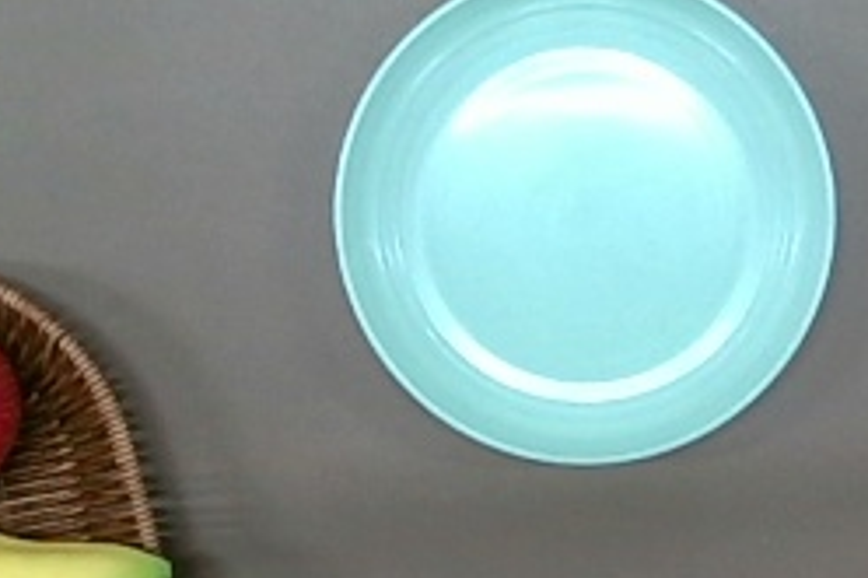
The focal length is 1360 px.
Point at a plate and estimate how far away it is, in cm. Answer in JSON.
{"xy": [582, 211], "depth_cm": 54.9}
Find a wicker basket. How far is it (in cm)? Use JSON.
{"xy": [68, 481], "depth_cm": 56.0}
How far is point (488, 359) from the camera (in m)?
0.556
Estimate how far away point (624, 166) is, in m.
0.547
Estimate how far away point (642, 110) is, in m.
0.544
